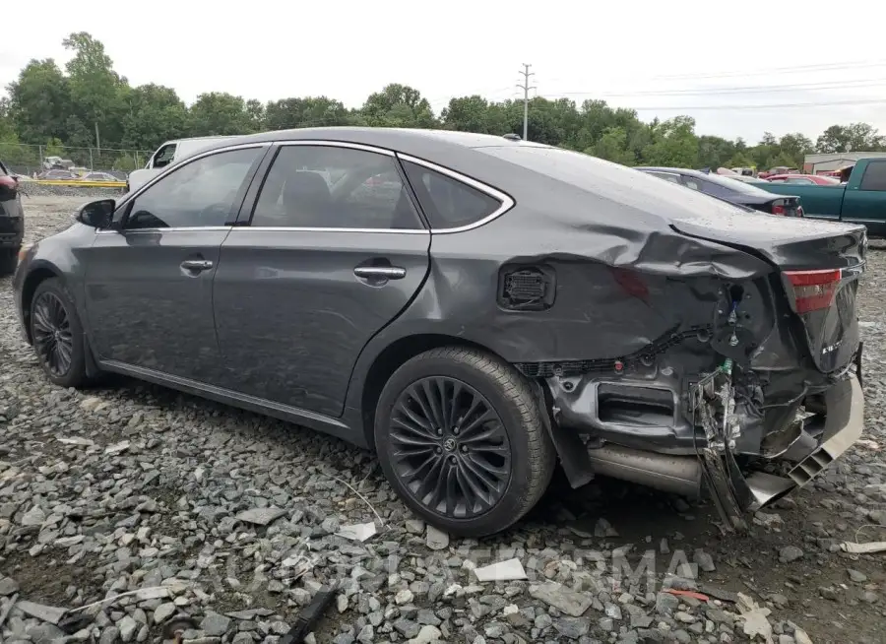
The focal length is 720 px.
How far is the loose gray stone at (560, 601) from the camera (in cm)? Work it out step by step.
Opposite edges: (529, 586), (588, 608)
Physical size ≈ 22.0 cm
Size in pixels = √((588 - 529)² + (608 - 586)²) = 63 px
Distance from the camera = focal length · physical size / size in pixels = 720 · 22.0 / 63 = 251.4 cm
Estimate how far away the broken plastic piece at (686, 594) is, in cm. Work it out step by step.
Opposite edges: (663, 589), (708, 598)
Physical size ≈ 16.3 cm
Size in pixels = √((708 - 663)² + (598 - 589)²) = 46 px
Distance from the camera = focal length · physical size / size in pixels = 720 · 16.3 / 46 = 255.1 cm
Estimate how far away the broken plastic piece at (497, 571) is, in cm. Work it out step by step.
Opposite edges: (474, 572), (524, 568)
Physical size ≈ 18.6 cm
Size in pixels = √((524 - 474)² + (572 - 568)²) = 50 px
Distance from the camera = focal length · physical size / size in pixels = 720 · 18.6 / 50 = 267.8 cm
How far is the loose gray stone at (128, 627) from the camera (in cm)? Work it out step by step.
Opposite edges: (127, 615), (127, 642)
Physical size ≈ 8.5 cm
Size in pixels = 642 - 615 = 27 px
Distance from the camera = focal length · physical size / size in pixels = 720 · 8.5 / 27 = 226.7 cm
